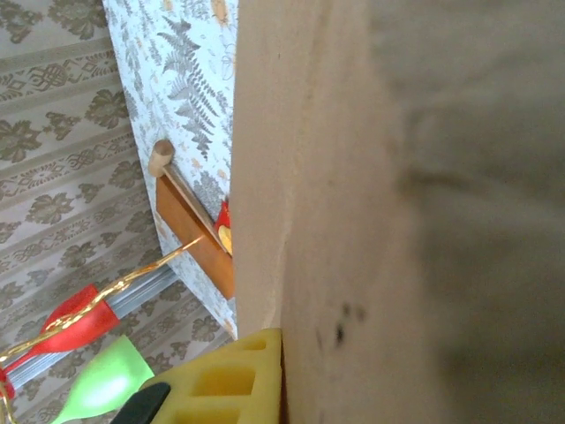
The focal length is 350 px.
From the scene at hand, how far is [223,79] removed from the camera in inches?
12.57

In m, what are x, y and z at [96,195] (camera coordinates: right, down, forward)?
(-0.339, -0.029, 0.615)

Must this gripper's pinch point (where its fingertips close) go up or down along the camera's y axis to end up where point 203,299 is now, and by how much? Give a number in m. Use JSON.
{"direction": "down", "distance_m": 0.162}

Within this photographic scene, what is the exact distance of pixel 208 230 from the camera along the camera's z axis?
500 mm

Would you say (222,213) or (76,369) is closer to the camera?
(222,213)

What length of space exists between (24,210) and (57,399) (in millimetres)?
433

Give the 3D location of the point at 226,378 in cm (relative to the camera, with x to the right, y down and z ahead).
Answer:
(-1.2, 3.5, 7.2)

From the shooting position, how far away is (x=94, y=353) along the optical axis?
772mm

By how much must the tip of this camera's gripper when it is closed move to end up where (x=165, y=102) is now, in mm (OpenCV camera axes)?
(-150, -172, 334)

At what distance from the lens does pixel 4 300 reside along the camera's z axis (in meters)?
0.611

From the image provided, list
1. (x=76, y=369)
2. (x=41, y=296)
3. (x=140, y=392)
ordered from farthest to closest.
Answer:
(x=76, y=369) > (x=41, y=296) > (x=140, y=392)

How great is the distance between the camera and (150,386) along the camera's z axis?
0.209 feet

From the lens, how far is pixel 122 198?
663 mm

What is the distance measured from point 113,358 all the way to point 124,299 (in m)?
0.389

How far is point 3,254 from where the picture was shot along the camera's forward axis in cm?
55.3

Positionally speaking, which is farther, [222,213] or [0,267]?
[0,267]

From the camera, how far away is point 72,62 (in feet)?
1.477

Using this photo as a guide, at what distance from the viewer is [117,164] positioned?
1.988 feet

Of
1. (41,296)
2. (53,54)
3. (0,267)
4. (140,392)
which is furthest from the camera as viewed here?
(41,296)

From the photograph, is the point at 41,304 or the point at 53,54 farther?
the point at 41,304

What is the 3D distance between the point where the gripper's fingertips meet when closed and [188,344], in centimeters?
80.5

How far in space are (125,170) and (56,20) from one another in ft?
0.872

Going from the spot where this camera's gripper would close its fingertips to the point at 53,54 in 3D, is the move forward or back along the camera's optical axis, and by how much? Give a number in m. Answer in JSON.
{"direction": "forward", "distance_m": 0.336}

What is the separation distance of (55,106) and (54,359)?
0.580 m

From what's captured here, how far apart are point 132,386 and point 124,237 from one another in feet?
1.139

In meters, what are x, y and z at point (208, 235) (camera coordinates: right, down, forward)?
(-0.112, 0.035, 0.509)

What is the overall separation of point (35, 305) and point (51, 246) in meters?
0.153
